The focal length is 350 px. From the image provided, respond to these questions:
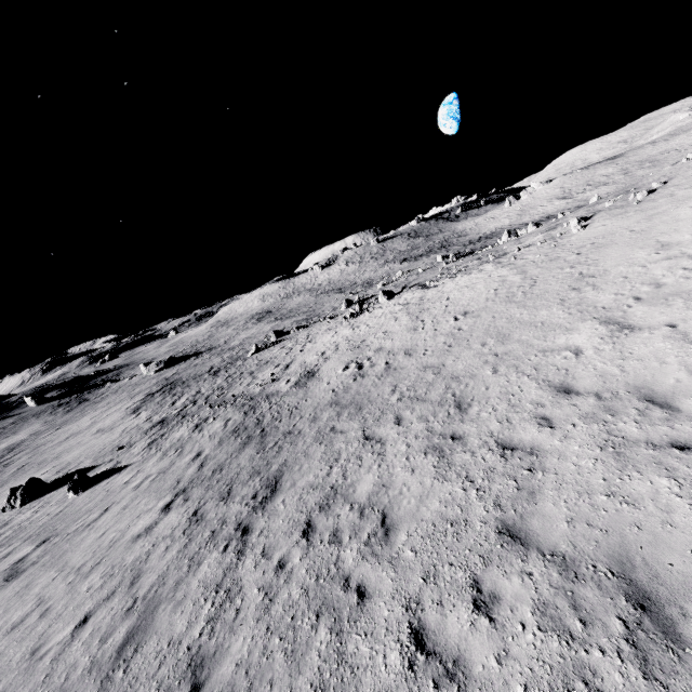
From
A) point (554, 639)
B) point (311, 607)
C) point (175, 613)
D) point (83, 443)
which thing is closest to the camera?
point (554, 639)

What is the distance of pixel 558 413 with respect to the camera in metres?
7.69

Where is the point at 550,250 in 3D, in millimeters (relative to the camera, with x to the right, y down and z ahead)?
(10733, -5013, 18125)

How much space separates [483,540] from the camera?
19.1 feet

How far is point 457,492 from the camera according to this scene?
7.00m

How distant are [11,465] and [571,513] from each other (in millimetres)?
46048

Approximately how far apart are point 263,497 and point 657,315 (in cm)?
1168

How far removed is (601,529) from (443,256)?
57.2 meters

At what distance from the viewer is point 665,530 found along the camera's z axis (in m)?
4.75

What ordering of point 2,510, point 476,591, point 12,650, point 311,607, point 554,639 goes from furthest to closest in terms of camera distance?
point 2,510 > point 12,650 > point 311,607 > point 476,591 > point 554,639

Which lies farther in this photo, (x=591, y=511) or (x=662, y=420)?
(x=662, y=420)

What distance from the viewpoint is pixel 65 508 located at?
16422 mm

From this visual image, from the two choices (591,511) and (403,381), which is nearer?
(591,511)

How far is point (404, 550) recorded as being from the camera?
6.32 m

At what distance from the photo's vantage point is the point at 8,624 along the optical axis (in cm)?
929

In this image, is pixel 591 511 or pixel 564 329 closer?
pixel 591 511

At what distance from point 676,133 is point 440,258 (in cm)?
5918

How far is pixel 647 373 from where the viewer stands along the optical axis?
24.5 feet

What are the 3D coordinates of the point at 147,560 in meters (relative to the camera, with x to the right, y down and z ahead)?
(-5.38, 5.83, 9.39)

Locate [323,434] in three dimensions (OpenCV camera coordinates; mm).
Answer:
(-774, 3076, 12078)

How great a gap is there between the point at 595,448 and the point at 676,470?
1.17 m

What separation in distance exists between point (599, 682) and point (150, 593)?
8823 mm

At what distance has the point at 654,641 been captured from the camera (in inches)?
151
